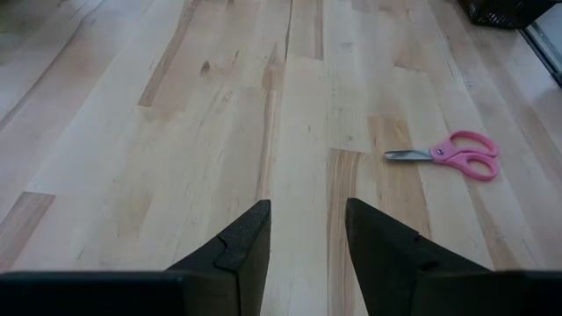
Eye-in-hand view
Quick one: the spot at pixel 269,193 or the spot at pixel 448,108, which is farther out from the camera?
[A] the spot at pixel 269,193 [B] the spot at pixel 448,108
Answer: [B]
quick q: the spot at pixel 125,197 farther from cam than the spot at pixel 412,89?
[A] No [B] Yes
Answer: [A]
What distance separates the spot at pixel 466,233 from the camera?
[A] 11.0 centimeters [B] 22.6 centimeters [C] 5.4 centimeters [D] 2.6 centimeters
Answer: [B]
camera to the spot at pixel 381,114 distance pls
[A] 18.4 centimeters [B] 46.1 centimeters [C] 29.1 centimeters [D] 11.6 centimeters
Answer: [C]
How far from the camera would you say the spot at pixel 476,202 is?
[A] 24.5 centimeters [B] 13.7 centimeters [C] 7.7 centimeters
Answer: [A]
